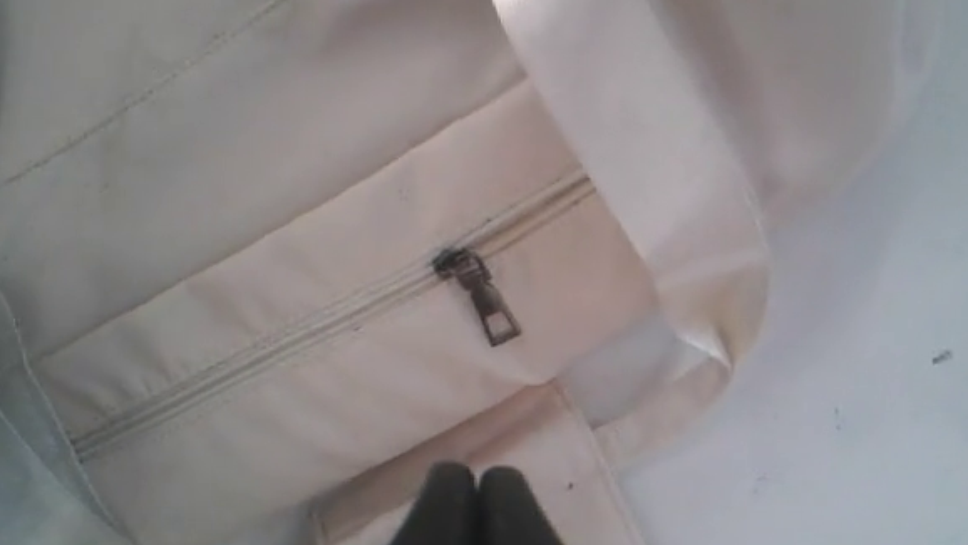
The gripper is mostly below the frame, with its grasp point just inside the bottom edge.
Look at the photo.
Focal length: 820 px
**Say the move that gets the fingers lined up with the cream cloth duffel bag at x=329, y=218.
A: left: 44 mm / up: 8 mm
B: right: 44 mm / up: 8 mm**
A

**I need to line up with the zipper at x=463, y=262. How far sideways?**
left: 2 mm

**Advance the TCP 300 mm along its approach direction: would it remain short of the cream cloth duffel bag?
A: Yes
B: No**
B

